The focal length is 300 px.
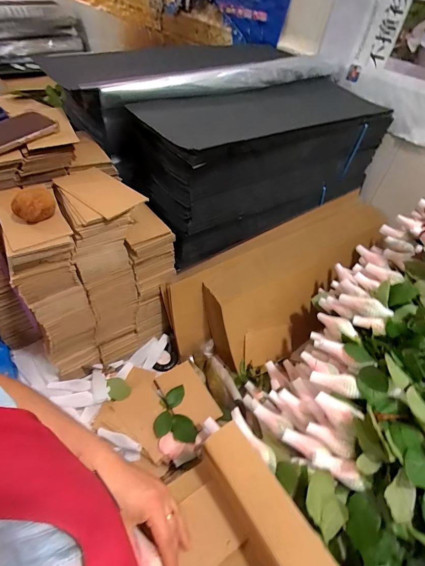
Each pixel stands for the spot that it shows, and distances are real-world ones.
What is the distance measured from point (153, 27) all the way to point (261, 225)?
5.131ft

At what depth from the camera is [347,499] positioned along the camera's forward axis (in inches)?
15.30

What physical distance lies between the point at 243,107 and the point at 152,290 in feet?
1.402

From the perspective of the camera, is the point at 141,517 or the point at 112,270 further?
the point at 112,270

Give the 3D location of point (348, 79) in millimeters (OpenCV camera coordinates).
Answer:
(351, -526, 787)

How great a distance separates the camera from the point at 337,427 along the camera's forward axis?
406 millimetres

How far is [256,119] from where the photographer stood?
0.669 m

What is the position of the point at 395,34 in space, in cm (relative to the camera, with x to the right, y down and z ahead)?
(40.0, -54.6, 66.8)

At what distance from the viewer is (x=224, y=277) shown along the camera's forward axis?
64.1 centimetres

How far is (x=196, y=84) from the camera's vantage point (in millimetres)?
621

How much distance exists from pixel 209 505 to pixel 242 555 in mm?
67

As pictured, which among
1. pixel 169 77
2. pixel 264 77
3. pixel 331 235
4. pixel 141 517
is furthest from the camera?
pixel 331 235

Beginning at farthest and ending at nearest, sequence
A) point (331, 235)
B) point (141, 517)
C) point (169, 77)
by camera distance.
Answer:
point (331, 235) > point (169, 77) > point (141, 517)

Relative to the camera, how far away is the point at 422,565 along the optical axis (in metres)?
0.348

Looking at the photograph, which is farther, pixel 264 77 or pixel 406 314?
pixel 264 77

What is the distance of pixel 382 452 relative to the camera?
1.259ft

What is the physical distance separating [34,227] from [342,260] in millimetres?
678

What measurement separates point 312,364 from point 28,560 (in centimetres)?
43.8

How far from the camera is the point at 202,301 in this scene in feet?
2.081

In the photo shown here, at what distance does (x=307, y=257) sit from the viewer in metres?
0.746

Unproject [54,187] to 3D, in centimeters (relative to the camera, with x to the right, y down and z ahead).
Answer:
(-26.4, -16.0, 51.0)

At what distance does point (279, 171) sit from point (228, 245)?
0.585 feet

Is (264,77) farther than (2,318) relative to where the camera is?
Yes
